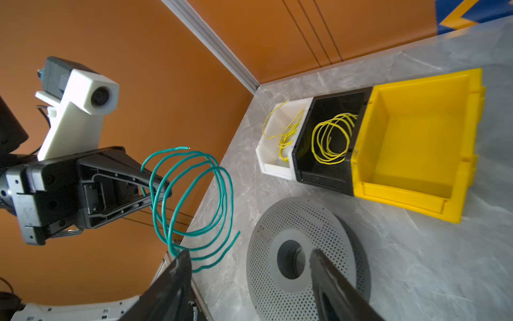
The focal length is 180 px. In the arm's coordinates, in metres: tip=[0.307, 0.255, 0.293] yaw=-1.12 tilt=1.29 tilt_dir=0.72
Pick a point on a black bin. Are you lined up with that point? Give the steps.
Black bin: pixel (330, 176)
Where the gripper would land if it went straight down: (384, 296)
Offset right in the picture: about -0.005 m
Offset up in the picture: about 0.168 m
Picture right, in the arm's axes = (cos(yaw), sin(yaw)) = (cos(-1.12), sin(-1.12)) = (0.436, -0.900)
Picture up, in the arm's axes = (-sin(yaw), cos(yaw)) = (0.900, 0.436)
Move = offset right * picture right + offset up * picture up = -0.005 * (0.436, -0.900) + 0.168 * (0.900, 0.436) = (0.149, 0.078) m
Goal = tip + move = (0.307, 0.255) + (0.149, 0.078) = (0.456, 0.333) m
Length of the move = sqrt(0.149^2 + 0.078^2) = 0.168 m
Lined up (within 0.02 m)? 0.168 >= 0.02, so no
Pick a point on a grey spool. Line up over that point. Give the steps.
Grey spool: pixel (296, 228)
Where the gripper would land if it went straight down: (384, 296)
Offset right in the picture: about -0.081 m
Offset up in the picture: about 0.092 m
Picture right, in the arm's axes = (cos(yaw), sin(yaw)) = (cos(-1.12), sin(-1.12)) = (0.436, -0.900)
Picture up, in the arm's axes = (-sin(yaw), cos(yaw)) = (0.900, 0.436)
Move = offset right * picture right + offset up * picture up = -0.081 * (0.436, -0.900) + 0.092 * (0.900, 0.436) = (0.047, 0.113) m
Goal = tip + move = (0.307, 0.255) + (0.047, 0.113) = (0.354, 0.368) m
Length of the move = sqrt(0.047^2 + 0.113^2) = 0.122 m
Lined up to begin with (within 0.02 m)? 0.122 >= 0.02, so no
